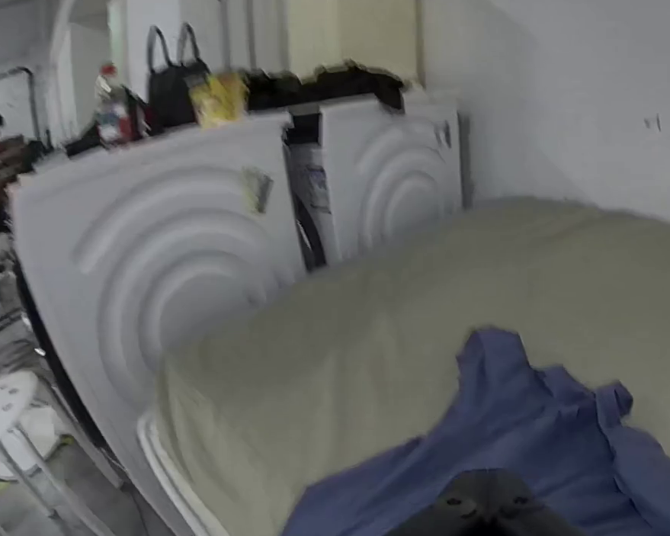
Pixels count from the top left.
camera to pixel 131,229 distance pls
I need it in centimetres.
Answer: 72.7 centimetres
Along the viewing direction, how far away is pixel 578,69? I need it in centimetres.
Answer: 104.0 centimetres
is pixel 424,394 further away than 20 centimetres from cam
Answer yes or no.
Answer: Yes
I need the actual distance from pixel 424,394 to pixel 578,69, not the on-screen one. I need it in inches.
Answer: 42.8 inches
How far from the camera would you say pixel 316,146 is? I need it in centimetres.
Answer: 97.7 centimetres
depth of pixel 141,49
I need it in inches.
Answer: 64.4 inches
